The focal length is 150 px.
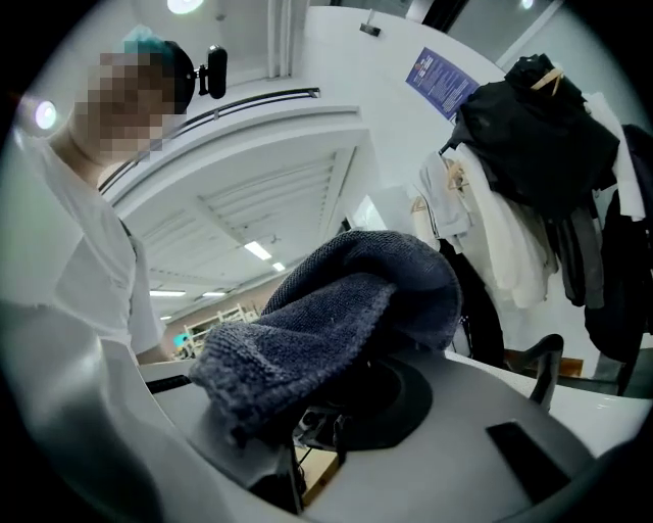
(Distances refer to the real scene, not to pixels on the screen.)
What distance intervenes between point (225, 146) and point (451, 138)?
156.3cm

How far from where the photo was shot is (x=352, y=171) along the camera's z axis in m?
1.872

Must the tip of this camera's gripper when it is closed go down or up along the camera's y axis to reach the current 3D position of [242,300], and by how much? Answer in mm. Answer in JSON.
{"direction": "down", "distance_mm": 1433}

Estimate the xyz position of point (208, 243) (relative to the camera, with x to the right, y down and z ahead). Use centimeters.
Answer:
(-209.4, -27.2, 216.6)

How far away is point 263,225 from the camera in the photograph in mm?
2789

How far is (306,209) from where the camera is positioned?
3.038 meters

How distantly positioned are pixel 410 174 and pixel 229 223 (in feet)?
8.449

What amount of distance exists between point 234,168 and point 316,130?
81.3 centimetres

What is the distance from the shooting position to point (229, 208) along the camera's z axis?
1.892 meters

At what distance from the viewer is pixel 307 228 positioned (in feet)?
12.654

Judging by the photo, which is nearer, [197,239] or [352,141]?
[352,141]

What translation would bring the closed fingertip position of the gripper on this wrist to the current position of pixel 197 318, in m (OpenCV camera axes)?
(-5.225, 2.192, 4.471)

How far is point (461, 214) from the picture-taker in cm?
56.6

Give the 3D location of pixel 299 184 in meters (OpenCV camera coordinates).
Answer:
(-0.520, -1.152, 2.187)

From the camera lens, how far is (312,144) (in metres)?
1.253

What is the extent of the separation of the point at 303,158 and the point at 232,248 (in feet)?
7.024

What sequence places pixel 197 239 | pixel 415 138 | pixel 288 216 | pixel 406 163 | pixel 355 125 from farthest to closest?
pixel 288 216
pixel 197 239
pixel 355 125
pixel 406 163
pixel 415 138

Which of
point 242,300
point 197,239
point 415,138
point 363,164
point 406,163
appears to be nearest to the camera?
point 415,138

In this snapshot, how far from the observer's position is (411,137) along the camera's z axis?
89.3cm

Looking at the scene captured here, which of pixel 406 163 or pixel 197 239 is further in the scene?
pixel 197 239

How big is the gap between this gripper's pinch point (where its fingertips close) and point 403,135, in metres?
1.435

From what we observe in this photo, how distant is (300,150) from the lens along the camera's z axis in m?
1.275

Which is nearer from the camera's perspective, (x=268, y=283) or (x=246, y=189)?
(x=246, y=189)

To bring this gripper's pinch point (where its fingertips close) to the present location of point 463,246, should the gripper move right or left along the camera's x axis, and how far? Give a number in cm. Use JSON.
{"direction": "right", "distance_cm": 73.0}

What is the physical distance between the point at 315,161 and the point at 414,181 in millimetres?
1510

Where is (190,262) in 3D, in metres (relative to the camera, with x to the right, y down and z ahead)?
(-2.704, 0.041, 2.293)

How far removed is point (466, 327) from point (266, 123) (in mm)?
2194
